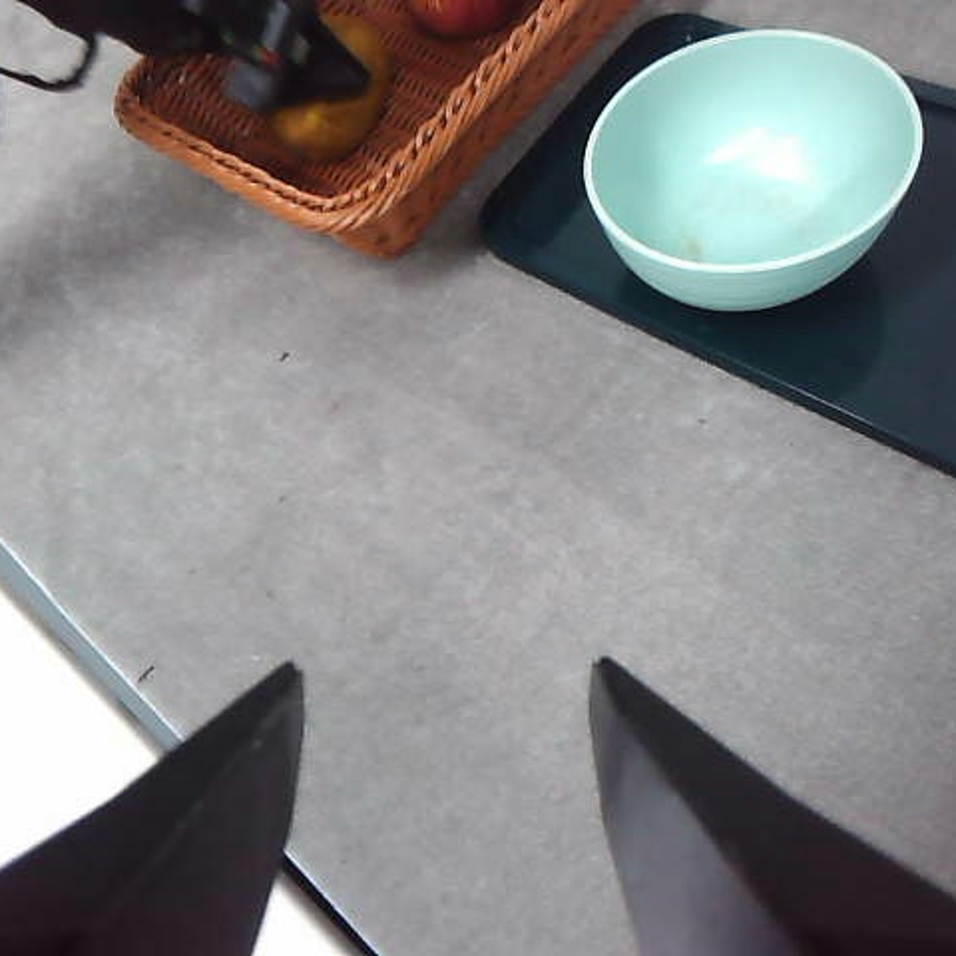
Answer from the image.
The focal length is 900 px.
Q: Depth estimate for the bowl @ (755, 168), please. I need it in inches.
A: 15.5
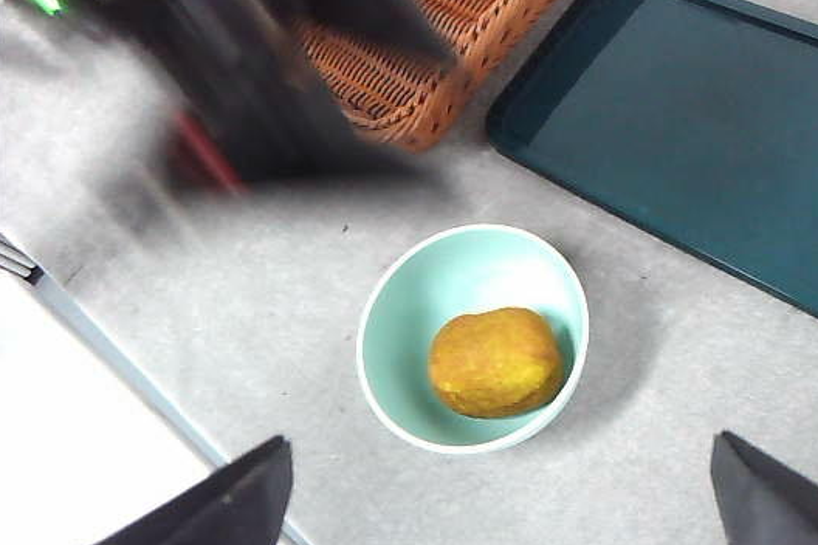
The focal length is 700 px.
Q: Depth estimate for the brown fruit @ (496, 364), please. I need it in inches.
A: 13.6
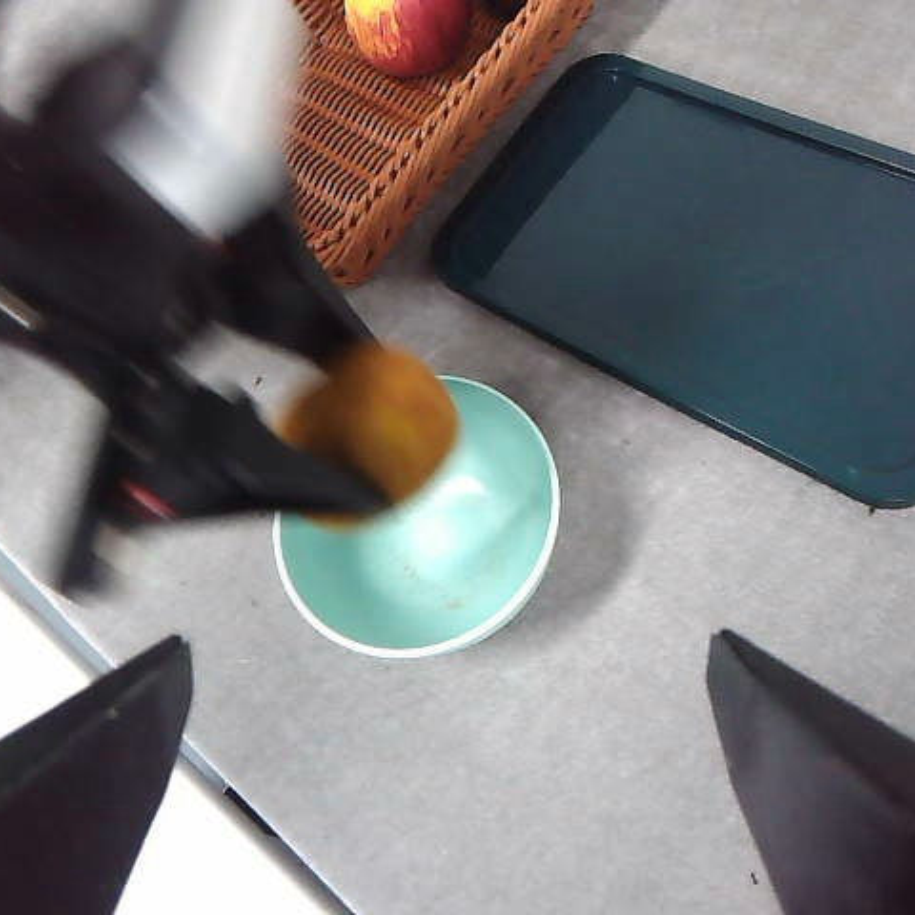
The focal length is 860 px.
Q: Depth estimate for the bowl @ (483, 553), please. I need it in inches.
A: 15.3
